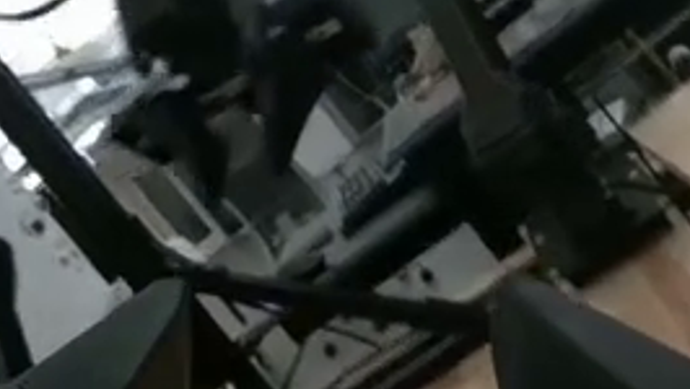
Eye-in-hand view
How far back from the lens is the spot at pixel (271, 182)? 52.4 centimeters.
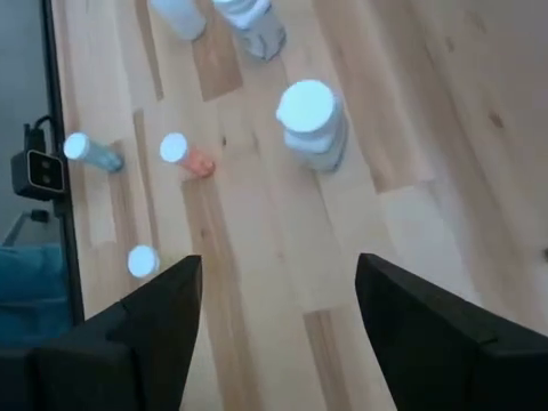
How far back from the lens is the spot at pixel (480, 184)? 29.7 centimeters.
